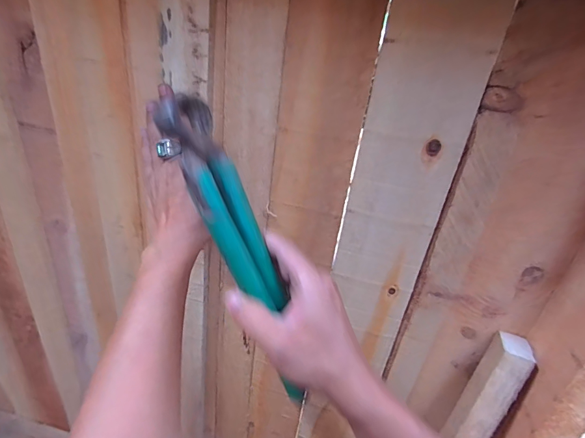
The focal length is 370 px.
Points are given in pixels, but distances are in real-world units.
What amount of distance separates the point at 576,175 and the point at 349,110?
0.708ft

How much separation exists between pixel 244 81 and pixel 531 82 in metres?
0.257

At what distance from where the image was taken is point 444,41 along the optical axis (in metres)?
0.318

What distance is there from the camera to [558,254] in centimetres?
37.7

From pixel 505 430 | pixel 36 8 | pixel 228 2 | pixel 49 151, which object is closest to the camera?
pixel 228 2

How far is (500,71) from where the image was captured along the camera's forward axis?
32.0cm

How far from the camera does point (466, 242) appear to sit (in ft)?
1.312

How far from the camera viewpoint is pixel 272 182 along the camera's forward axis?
0.420m

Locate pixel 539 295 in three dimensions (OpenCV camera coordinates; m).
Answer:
(0.268, 0.083, 0.405)

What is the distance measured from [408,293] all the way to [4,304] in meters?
0.694

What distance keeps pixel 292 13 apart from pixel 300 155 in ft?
0.432

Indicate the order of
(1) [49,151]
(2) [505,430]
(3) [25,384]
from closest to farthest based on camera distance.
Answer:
(2) [505,430]
(1) [49,151]
(3) [25,384]

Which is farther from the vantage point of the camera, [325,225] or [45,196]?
[45,196]

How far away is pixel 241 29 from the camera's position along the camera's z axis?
1.143 feet

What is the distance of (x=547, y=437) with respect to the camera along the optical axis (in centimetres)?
38.0

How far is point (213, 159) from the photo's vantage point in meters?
0.278

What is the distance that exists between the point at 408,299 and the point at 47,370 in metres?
0.704

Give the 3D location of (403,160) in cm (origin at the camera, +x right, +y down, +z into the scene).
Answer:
(11.2, -5.9, 37.4)

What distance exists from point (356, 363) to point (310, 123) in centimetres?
22.7

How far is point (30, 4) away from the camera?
394mm

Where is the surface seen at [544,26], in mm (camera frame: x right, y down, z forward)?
(200, -152, 294)

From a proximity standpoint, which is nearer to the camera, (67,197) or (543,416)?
(543,416)

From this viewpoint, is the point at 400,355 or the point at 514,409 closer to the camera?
the point at 514,409
